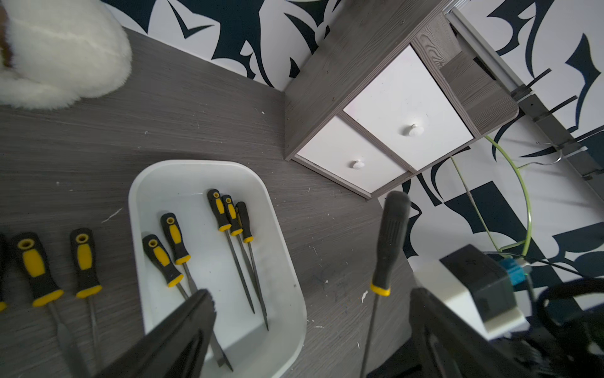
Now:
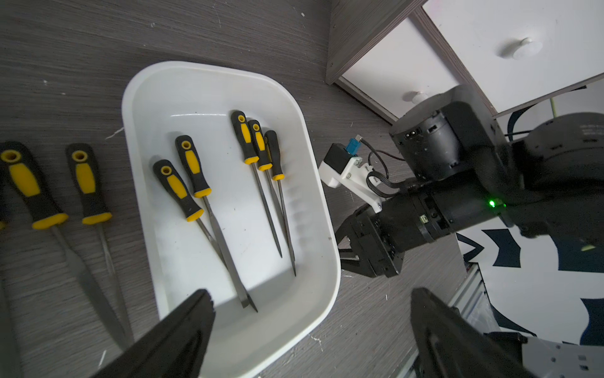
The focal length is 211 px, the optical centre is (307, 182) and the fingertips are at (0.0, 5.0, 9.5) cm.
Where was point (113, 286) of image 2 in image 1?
[96, 357]
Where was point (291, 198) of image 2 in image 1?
[260, 257]
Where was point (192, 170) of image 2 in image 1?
[175, 241]
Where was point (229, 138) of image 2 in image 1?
[205, 211]
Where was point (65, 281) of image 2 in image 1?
[51, 356]
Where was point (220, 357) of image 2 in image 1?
out of view
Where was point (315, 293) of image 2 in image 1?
[285, 340]
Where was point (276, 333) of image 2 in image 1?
out of view
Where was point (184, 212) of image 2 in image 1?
[166, 278]
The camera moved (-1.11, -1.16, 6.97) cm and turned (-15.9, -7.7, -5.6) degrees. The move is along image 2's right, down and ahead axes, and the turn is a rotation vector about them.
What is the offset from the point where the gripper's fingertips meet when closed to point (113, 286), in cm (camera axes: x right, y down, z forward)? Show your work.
Same point in image 1: (96, 357)
Lens distortion: small
With the camera's turn undone = (96, 357) rotated by (15.9, 7.7, 5.6) degrees = (160, 249)
Parallax in x = 160 - 113 = 47 px
Pixels from centre = 160 - 307 = -147 px
Depth = (focal length · move right - pixels from centre · move ahead) / parallax = (211 · (-1.11) - (-147) · 6.97) / 47 = (-234.21 - (-1024.59)) / 47 = 790.38 / 47 = 16.8 cm
Right of the camera ≈ -15.5 cm
Down from the camera ≈ 7.8 cm
Offset = (right, down, depth) - fingertips = (-15.5, 7.8, 16.8) - (0.0, 5.0, 9.5) = (-15.5, 2.8, 7.3) cm
Would closing now pinch that exact spot? no
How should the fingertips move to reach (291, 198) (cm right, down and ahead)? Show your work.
Same point in image 1: (260, 257)
Lens distortion: small
With the camera's turn undone = (260, 257) rotated by (15.9, 7.7, 5.6) degrees = (287, 191)
Parallax in y = 191 - 198 = -7 px, too small to triangulate
Estimated depth ≈ 27.3 cm
Right of the camera = (x - centre x) · depth / focal length = (291 - 307) · 27.3 / 211 = -2.1 cm
Down from the camera = (y - centre y) · depth / focal length = (198 - 182) · 27.3 / 211 = 2.1 cm
Offset = (right, down, depth) - fingertips = (-2.1, 2.1, 27.3) - (0.0, 5.0, 9.5) = (-2.1, -2.9, 17.8) cm
Would closing now pinch that exact spot? no
